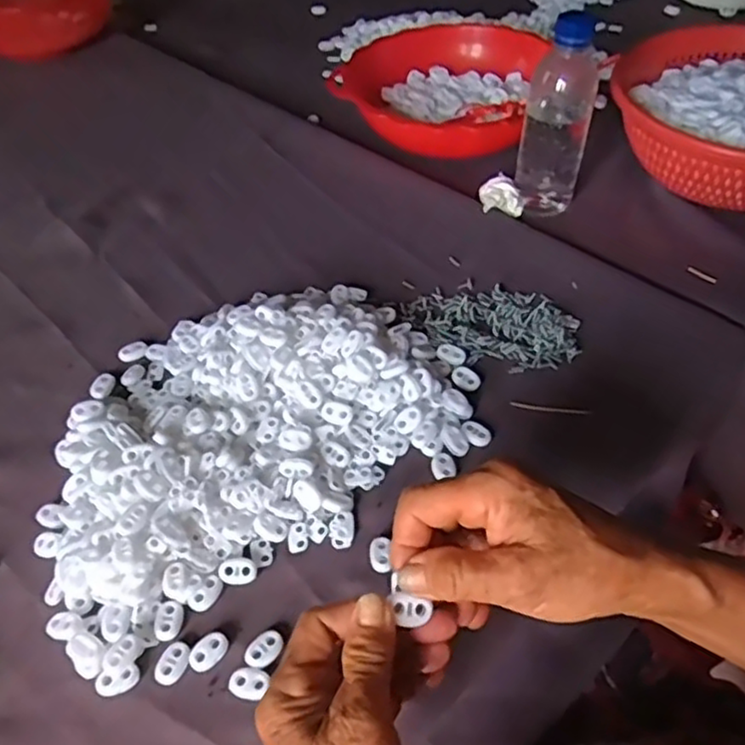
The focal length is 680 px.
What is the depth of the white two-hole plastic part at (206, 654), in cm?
37.6
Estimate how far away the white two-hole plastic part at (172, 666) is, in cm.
37.2
